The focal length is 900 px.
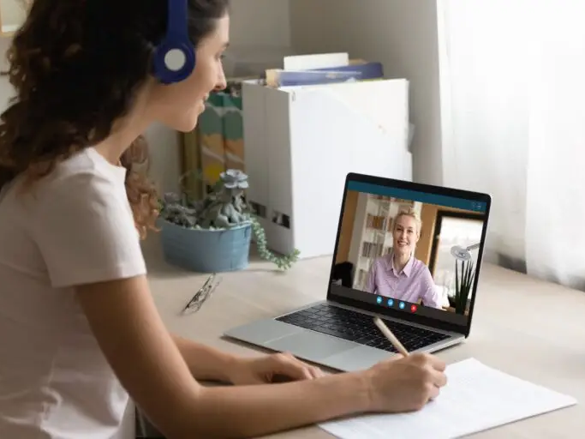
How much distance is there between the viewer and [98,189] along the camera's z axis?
0.98m

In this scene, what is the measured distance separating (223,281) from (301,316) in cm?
28

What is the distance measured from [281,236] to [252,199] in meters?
0.12

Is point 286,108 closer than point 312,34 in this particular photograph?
Yes

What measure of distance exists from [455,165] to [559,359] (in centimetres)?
60

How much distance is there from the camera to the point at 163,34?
1010mm

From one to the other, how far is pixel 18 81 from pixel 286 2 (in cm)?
130

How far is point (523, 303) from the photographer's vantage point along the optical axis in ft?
5.04

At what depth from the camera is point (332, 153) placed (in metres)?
1.83

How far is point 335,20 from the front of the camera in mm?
2197

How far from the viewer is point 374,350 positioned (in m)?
1.31

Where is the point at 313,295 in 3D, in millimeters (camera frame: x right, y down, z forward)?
(38, 136, 1607)

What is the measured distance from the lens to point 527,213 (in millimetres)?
1634

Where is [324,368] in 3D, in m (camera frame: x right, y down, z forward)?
(0.04, 0.21, 1.27)

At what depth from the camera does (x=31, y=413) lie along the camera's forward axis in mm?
1042

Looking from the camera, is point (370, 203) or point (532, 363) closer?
point (532, 363)

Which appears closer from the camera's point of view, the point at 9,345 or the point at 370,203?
the point at 9,345

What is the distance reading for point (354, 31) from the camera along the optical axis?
2142 millimetres

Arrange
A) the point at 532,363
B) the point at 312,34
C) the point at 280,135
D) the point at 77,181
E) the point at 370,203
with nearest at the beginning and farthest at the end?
the point at 77,181
the point at 532,363
the point at 370,203
the point at 280,135
the point at 312,34

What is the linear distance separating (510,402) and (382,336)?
28 centimetres

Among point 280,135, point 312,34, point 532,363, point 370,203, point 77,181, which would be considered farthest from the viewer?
point 312,34

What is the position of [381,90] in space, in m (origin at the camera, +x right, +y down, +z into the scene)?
(0.19, -0.27, 1.87)

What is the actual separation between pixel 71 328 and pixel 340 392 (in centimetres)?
33
